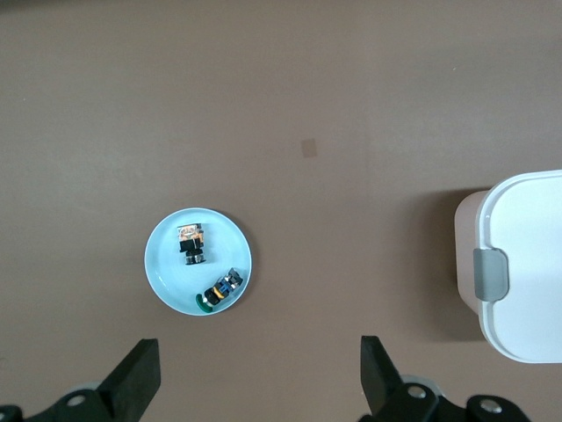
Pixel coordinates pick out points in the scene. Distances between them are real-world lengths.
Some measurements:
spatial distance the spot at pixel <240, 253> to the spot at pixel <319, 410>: 31 centimeters
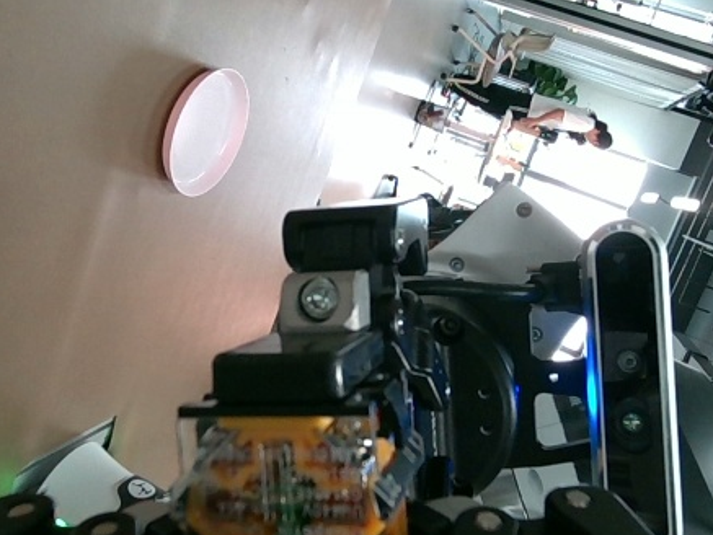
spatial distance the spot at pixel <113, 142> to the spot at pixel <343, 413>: 67 centimeters
